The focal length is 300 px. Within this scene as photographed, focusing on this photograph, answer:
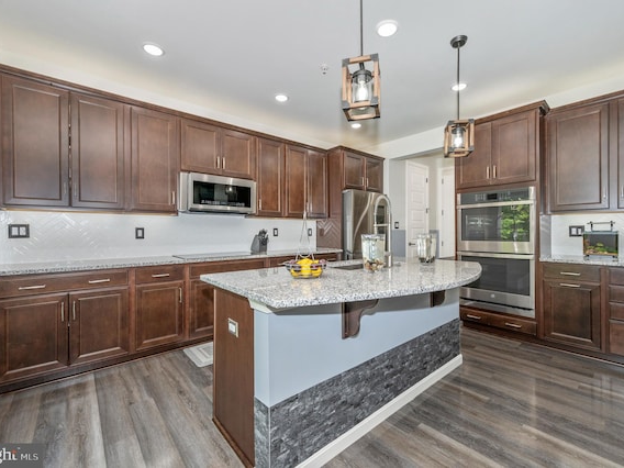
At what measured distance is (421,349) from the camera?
2.24 metres

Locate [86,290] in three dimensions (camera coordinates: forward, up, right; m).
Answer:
(2.54, -0.47, -1.87)

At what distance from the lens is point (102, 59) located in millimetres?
2753

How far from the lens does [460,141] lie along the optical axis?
224 cm

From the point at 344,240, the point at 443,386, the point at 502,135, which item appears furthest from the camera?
the point at 344,240

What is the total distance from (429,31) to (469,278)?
74.6 inches

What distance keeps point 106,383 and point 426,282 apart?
254 cm

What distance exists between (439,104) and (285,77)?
6.24 ft

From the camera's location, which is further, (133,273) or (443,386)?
(133,273)

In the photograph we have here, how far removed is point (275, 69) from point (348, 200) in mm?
2080

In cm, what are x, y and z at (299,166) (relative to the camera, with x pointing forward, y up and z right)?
(434, 97, -18)

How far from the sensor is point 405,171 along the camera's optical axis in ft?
17.4

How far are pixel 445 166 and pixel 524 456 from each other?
529 cm

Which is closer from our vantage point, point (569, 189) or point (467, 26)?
point (467, 26)

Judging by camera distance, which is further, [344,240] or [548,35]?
[344,240]

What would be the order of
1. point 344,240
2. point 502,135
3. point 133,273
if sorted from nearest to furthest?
point 133,273
point 502,135
point 344,240

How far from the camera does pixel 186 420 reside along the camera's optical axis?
192cm

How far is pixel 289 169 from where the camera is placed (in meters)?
4.23

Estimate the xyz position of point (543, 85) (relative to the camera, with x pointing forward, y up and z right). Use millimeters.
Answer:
(3153, 1582, 2460)

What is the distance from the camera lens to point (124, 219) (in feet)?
10.6

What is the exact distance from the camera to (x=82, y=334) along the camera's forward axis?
2.54 m

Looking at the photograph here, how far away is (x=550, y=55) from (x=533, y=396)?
282 centimetres

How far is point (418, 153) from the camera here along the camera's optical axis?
4.66 m
